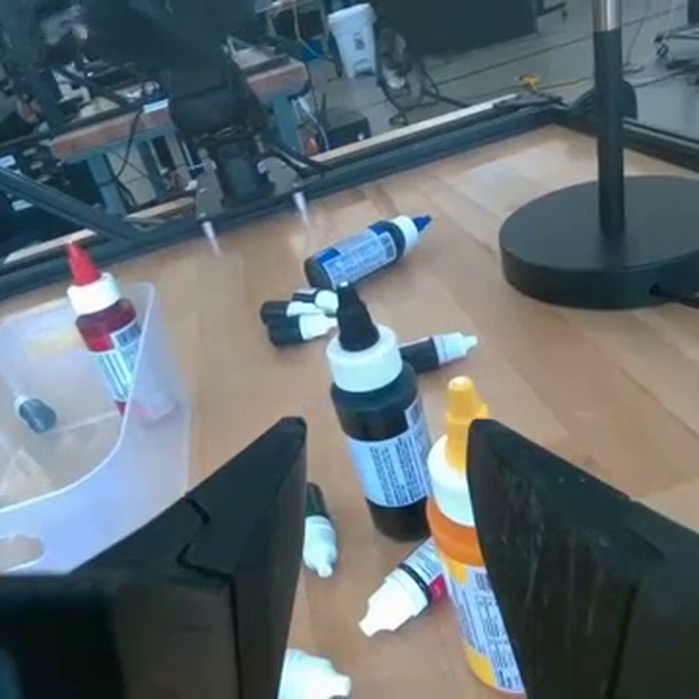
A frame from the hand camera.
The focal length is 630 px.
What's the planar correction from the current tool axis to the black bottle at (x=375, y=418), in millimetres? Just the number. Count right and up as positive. 5, -52
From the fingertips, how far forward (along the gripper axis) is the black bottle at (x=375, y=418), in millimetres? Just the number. 119
